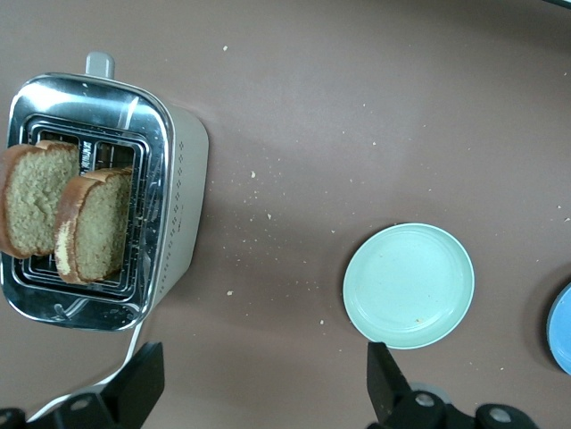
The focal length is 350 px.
The along-axis distance from the fingertips to the mint-green plate seen at (409, 279) works out to thirty-six centimetres.
Aligning the fingers with the toaster seen at (119, 125), as seen in the wrist camera, takes a vertical move of thirteen centimetres up.
The end effector points straight at the slice seen at (37, 172) after shifting twenty-one centimetres to the left and nine centimetres up.
For the fingertips to be even with the toaster seen at (119, 125), the arm must advance sixteen centimetres.
In the pointing direction, the distance still to close between the jaws and the slice seen at (37, 172) is fourteen centimetres.
